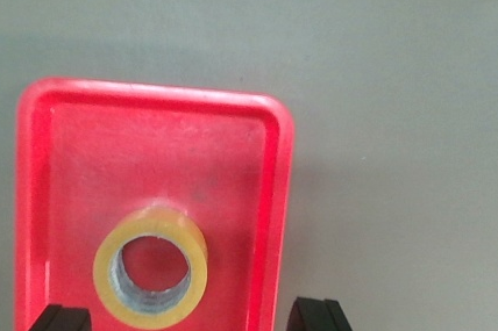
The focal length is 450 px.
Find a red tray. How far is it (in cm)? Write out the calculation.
Pixel: (241, 166)
Edges: (15, 234), (280, 256)
Span in pixels = sqrt((280 - 15)**2 + (256 - 234)**2) = 266 px
Physical span ~ 26.8 cm
Depth = focal length * physical span / span in pixels = 450 * 26.8 / 266 = 45.3 cm
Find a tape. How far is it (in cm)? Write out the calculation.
Pixel: (149, 319)
Edges: (150, 209), (150, 329)
Span in pixels = 329 - 209 = 120 px
Physical span ~ 11.9 cm
Depth = focal length * physical span / span in pixels = 450 * 11.9 / 120 = 44.6 cm
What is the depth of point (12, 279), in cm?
48.4
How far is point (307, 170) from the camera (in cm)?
46.8
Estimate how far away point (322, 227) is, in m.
0.478
